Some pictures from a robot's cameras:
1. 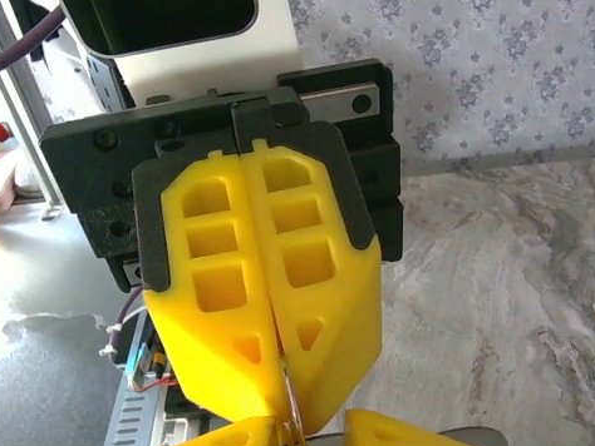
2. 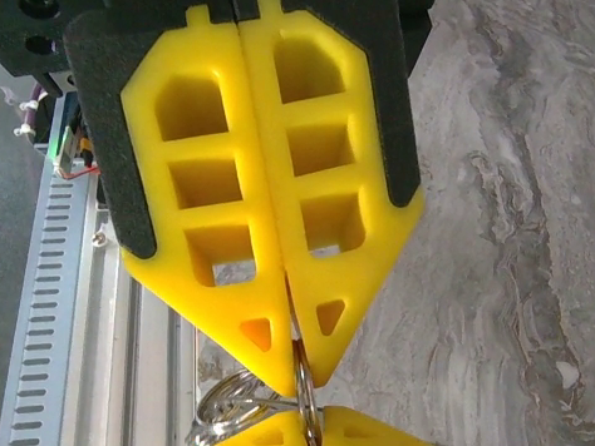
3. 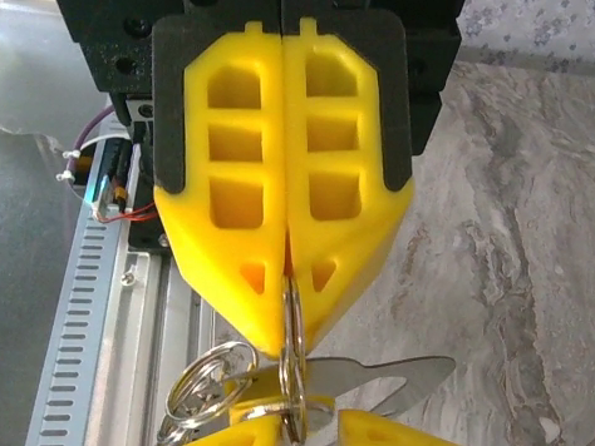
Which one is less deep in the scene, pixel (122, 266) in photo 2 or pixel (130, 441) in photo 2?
Pixel (130, 441) in photo 2
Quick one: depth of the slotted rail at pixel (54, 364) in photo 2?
347 millimeters
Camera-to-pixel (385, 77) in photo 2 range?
80 millimeters
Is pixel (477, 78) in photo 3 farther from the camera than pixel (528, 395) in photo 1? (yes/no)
Yes
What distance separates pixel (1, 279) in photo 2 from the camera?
376 millimeters
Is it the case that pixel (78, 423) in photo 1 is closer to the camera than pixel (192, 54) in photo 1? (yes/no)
No
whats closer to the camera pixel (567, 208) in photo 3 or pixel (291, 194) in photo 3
Pixel (291, 194) in photo 3
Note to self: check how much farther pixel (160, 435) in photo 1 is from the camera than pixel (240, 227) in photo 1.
299 millimeters
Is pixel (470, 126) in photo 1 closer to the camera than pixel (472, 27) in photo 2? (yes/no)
No
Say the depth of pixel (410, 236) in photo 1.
593 millimeters
